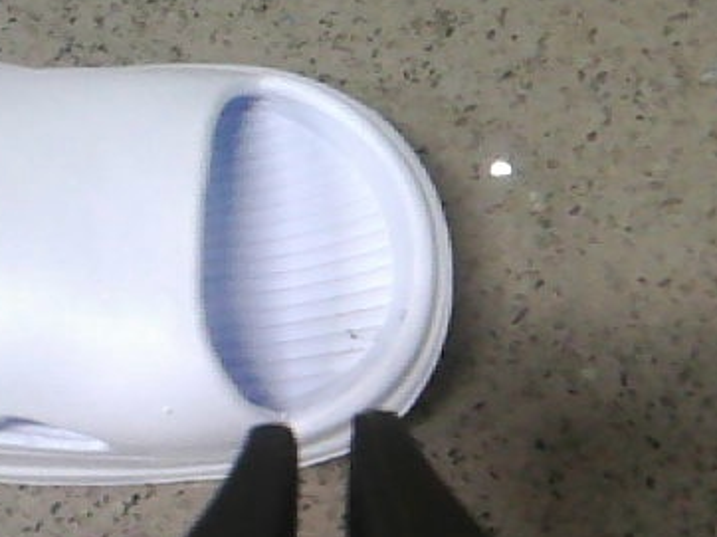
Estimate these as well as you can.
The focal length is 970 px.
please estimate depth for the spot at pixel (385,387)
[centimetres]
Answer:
19.2 centimetres
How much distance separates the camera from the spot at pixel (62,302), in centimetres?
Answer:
18.8 centimetres
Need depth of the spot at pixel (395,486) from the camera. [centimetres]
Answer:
9.5 centimetres
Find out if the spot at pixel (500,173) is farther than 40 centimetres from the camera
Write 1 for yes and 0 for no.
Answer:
0
